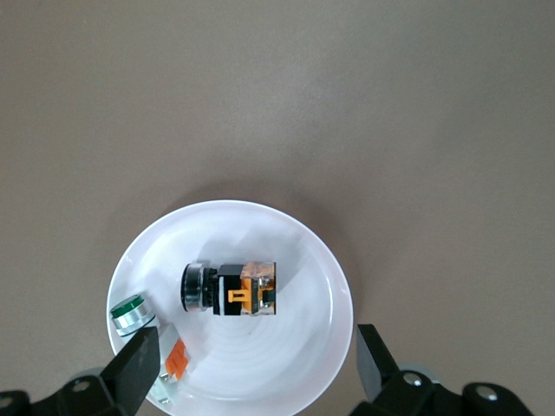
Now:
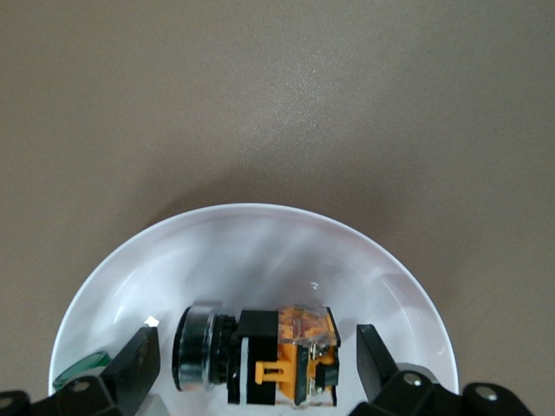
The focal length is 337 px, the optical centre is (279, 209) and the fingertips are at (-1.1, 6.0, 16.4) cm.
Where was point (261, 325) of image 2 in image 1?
[231, 270]
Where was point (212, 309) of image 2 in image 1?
[202, 264]
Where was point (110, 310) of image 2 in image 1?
[140, 270]
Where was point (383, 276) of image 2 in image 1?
[309, 244]
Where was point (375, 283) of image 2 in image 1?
[304, 249]
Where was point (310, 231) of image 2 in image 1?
[266, 217]
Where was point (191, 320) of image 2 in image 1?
[190, 271]
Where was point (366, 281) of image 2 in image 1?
[299, 247]
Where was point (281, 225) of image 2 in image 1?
[246, 213]
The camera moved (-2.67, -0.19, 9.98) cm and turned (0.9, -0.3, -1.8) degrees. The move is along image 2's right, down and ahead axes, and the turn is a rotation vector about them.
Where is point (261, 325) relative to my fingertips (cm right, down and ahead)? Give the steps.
Match in image 1: (231, 270)
Lens distortion: small
Corrected for the turn = (231, 270) rotated by (-0.9, 0.3, 1.8) degrees = (231, 274)
Parallax in y = 274 − 325 = -51 px
Pixels from centre = 274 − 209 = 65 px
Depth = (focal length × move down − pixels from centre × move ahead) ÷ parallax = (337 × (-0.19) − 65 × 9.98) ÷ (-51) = (-64.03 − 648.7) ÷ (-51) = -712.73 ÷ (-51) = 14.0 cm
Right of the camera = (x − centre x) × depth ÷ focal length = (261 − 279) × 14.0 ÷ 337 = -0.7 cm
Down from the camera = (y − centre y) × depth ÷ focal length = (325 − 209) × 14.0 ÷ 337 = 4.8 cm
Offset = (right, down, depth) − fingertips = (-0.7, 4.8, 14.0) − (-1.1, 6.0, 16.4) = (0.4, -1.2, -2.4) cm
Between the fingers? maybe
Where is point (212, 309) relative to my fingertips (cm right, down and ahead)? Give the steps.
Match in image 1: (202, 264)
Lens distortion: small
Corrected for the turn = (202, 264) rotated by (-0.9, 0.3, 1.8) degrees = (202, 267)
Parallax in y = 267 − 309 = -42 px
Pixels from centre = 267 − 209 = 58 px
Depth = (focal length × move down − pixels from centre × move ahead) ÷ parallax = (337 × (-0.19) − 58 × 9.98) ÷ (-42) = (-64.03 − 578.84) ÷ (-42) = -642.87 ÷ (-42) = 15.3 cm
Right of the camera = (x − centre x) × depth ÷ focal length = (212 − 279) × 15.3 ÷ 337 = -3.0 cm
Down from the camera = (y − centre y) × depth ÷ focal length = (309 − 209) × 15.3 ÷ 337 = 4.5 cm
Offset = (right, down, depth) − fingertips = (-3.0, 4.5, 15.3) − (-1.1, 6.0, 16.4) = (-1.9, -1.5, -1.1) cm
Between the fingers? maybe
